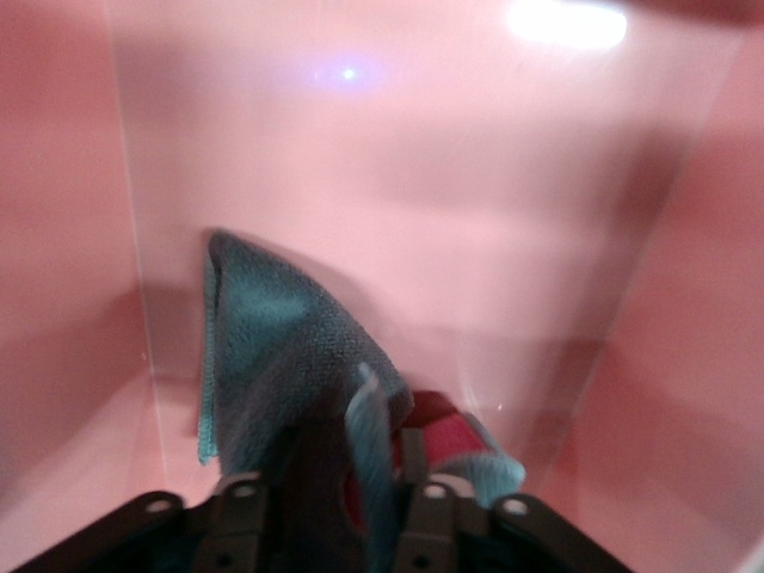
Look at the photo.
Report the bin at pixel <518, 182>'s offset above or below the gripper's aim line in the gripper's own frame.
Up by 9.9 cm
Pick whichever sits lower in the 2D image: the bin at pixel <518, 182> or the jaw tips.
The jaw tips
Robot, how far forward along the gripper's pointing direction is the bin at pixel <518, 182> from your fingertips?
Around 3.2 cm
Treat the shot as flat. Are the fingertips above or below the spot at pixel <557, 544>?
Above
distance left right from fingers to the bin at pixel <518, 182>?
Right by 6.5 cm
